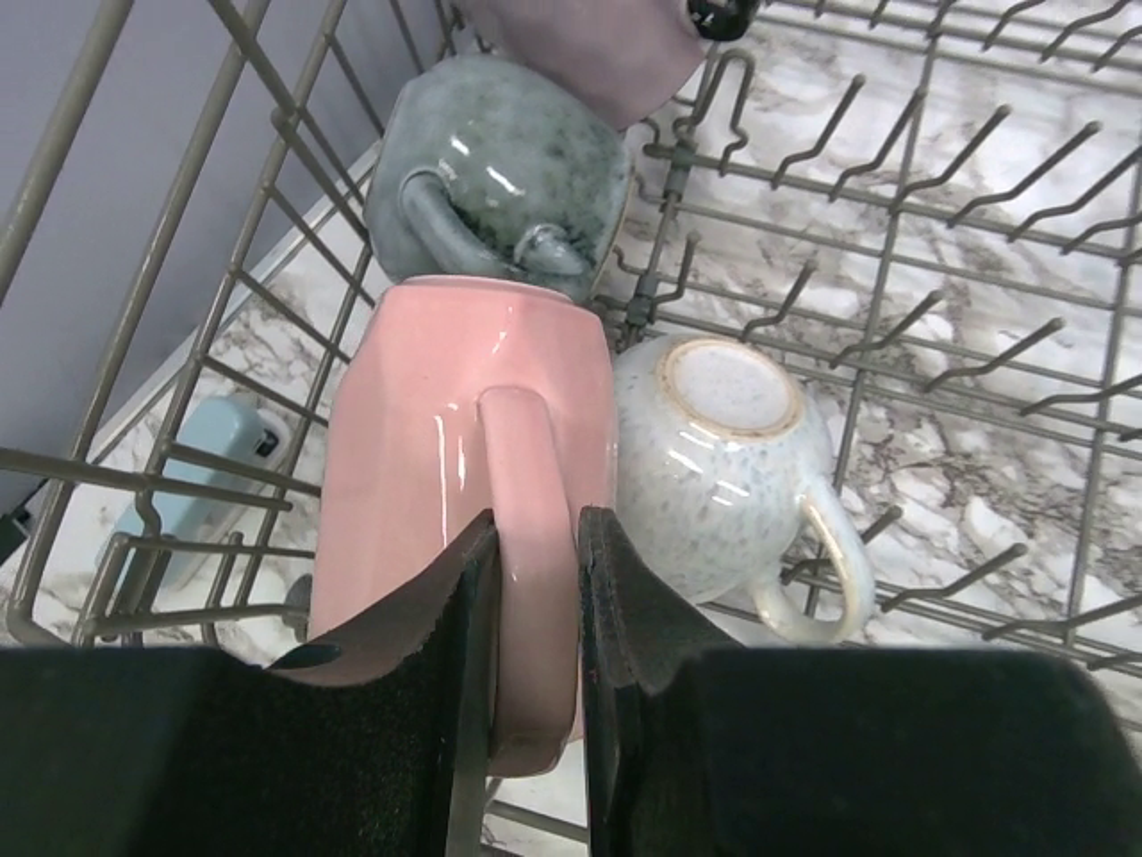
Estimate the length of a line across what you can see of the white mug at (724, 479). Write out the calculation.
Physical size ≈ 11.9 cm
Opposite edges: (678, 336), (773, 632)
Apparent size = sqrt((773 - 678)^2 + (632 - 336)^2) = 311 px
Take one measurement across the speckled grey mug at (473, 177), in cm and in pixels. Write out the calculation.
Physical size ≈ 8.6 cm
Opposite edges: (382, 150), (620, 222)
Apparent size = sqrt((620 - 382)^2 + (222 - 150)^2) = 249 px
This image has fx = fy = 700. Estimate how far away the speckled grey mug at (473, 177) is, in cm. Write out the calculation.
Depth = focal length * physical size / apparent size = 700 * 8.6 / 249 = 24.2 cm
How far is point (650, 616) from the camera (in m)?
0.088
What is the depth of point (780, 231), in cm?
37.7
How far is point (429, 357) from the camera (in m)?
0.166
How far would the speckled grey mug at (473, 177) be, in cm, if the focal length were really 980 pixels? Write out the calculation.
Depth = focal length * physical size / apparent size = 980 * 8.6 / 249 = 33.8 cm
